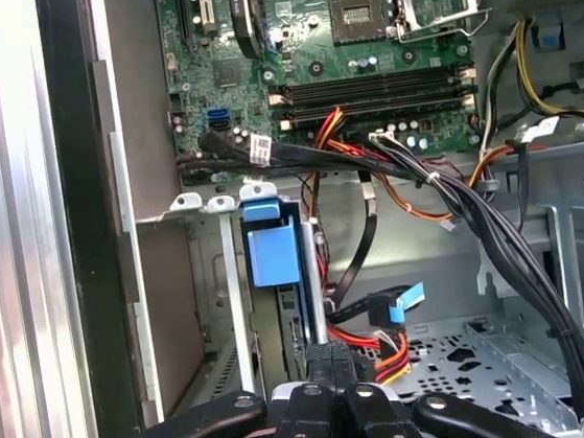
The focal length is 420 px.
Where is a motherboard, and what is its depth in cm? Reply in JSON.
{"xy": [281, 33], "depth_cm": 33.2}
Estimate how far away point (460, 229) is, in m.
0.35
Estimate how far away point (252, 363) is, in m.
0.20
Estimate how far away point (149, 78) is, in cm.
29.7
